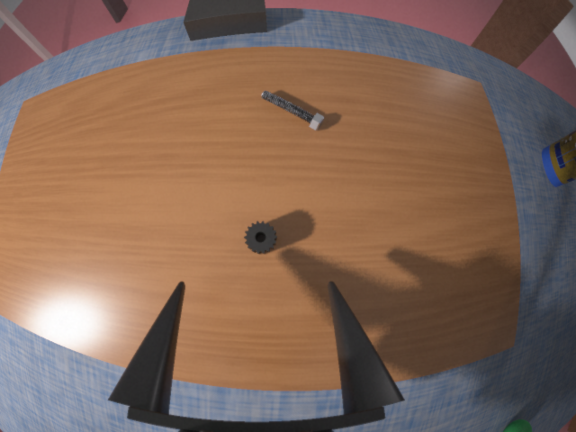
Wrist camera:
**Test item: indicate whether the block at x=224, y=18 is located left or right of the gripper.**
Left

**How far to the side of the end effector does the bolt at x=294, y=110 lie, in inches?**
1.2 inches right

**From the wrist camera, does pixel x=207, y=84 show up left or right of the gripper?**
Left

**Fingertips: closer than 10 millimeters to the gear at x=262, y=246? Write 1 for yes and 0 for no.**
0

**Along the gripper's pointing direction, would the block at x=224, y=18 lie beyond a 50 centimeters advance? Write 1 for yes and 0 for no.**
0

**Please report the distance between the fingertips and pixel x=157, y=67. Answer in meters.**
0.228 meters

